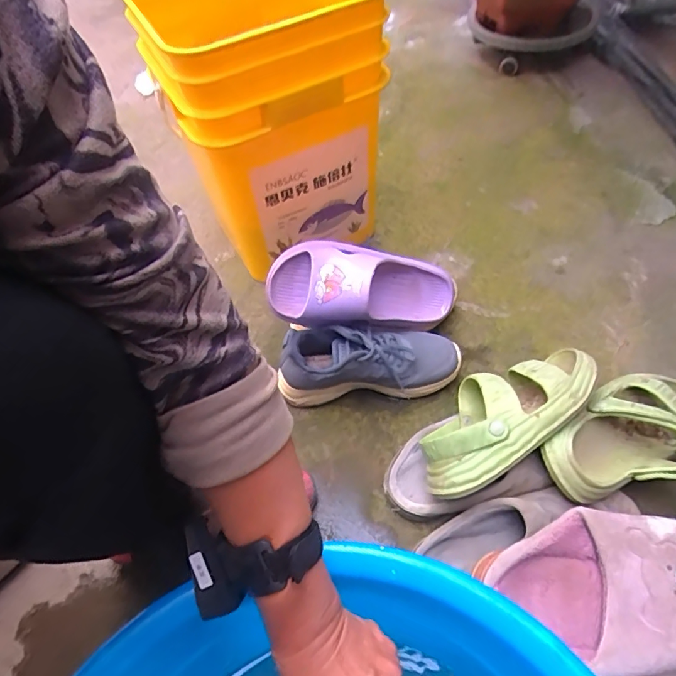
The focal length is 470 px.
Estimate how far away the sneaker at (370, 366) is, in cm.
62.8
